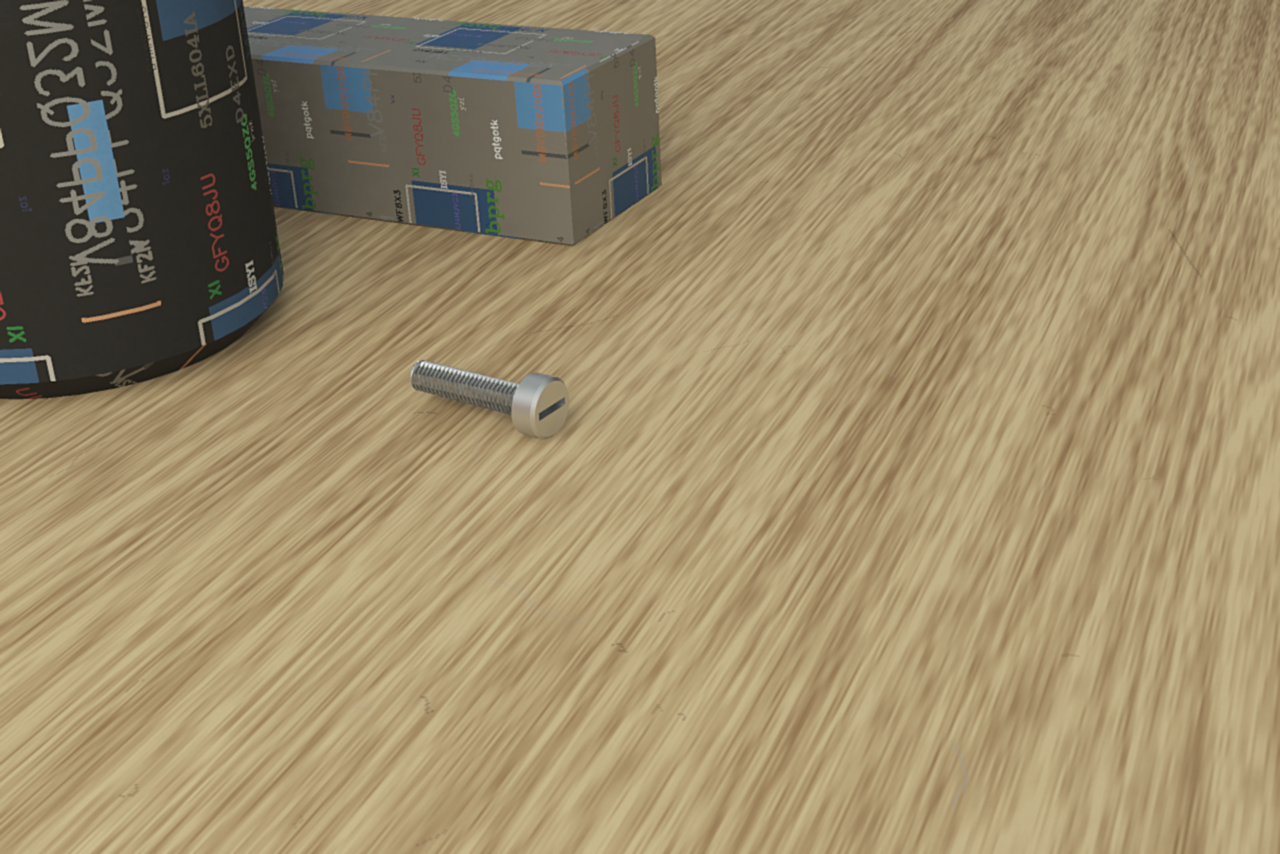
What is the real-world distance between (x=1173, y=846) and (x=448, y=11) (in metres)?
0.491

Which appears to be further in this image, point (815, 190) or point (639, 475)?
point (815, 190)

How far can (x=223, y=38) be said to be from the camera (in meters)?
0.326

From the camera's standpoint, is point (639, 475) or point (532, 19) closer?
point (639, 475)

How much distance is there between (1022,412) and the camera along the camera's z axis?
305 millimetres

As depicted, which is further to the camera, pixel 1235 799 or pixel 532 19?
pixel 532 19

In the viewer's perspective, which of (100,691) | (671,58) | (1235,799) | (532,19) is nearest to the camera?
(1235,799)

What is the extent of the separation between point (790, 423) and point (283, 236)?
6.32 inches

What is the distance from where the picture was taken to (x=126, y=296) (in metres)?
0.321

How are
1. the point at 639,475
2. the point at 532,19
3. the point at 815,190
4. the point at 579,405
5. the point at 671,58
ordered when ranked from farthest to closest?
the point at 532,19 > the point at 671,58 > the point at 815,190 > the point at 579,405 > the point at 639,475

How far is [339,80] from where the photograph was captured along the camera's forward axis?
0.403 meters

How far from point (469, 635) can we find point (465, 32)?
0.717 ft

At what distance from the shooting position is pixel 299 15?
45.1cm

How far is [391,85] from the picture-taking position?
0.397 metres

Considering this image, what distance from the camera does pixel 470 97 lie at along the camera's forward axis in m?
0.388

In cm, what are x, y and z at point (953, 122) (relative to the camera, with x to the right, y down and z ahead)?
(8.6, -8.4, 46.8)

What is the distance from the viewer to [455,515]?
280 mm

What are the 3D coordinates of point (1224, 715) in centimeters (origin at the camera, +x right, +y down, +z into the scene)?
(7.6, 3.8, 22.2)

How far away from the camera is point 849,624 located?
0.245m

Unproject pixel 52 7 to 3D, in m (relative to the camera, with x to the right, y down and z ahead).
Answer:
(-0.102, -0.073, 0.296)

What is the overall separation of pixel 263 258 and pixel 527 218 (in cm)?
7.0

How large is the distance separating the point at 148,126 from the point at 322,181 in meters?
0.106

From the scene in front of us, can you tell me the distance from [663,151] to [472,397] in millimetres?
168
